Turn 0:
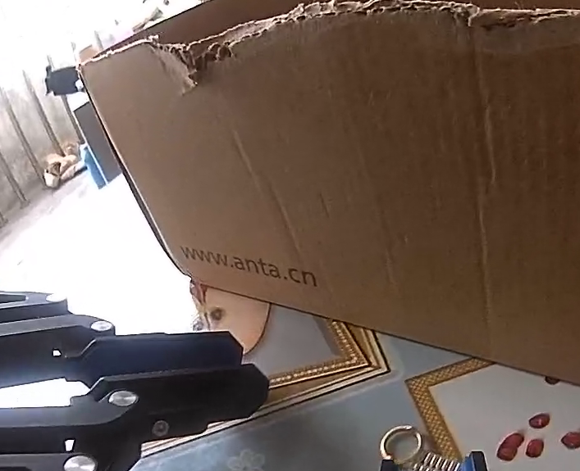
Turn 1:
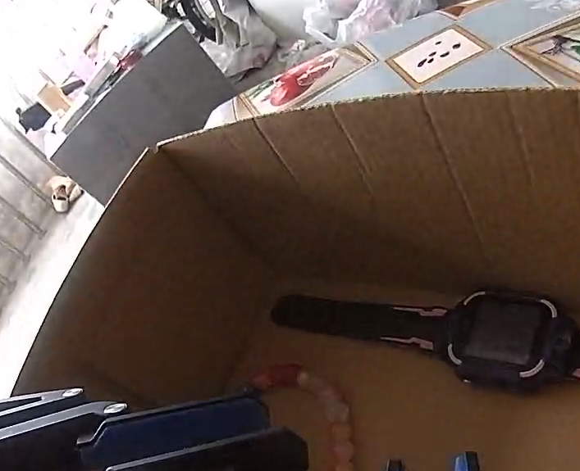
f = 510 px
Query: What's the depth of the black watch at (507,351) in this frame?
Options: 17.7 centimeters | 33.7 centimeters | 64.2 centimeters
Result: 17.7 centimeters
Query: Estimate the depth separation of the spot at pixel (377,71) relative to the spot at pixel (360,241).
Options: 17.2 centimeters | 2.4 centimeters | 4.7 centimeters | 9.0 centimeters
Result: 17.2 centimeters
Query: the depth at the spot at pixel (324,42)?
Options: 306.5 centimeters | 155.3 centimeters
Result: 155.3 centimeters
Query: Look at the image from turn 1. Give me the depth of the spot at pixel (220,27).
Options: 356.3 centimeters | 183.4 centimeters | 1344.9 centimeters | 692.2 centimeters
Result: 183.4 centimeters
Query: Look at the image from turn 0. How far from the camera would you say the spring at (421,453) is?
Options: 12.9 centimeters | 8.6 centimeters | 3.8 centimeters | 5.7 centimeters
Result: 12.9 centimeters
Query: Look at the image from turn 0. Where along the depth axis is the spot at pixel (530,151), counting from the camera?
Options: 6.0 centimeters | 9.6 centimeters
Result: 9.6 centimeters
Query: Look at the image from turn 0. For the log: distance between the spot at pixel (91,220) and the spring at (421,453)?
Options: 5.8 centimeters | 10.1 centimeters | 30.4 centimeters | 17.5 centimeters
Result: 30.4 centimeters
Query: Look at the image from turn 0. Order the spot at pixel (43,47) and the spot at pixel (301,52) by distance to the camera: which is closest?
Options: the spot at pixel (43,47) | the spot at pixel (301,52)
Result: the spot at pixel (301,52)
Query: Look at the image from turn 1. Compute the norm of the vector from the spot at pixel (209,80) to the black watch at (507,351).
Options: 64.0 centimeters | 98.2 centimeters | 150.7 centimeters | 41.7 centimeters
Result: 150.7 centimeters
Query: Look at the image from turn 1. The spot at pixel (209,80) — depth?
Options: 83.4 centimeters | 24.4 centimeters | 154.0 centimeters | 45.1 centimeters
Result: 154.0 centimeters
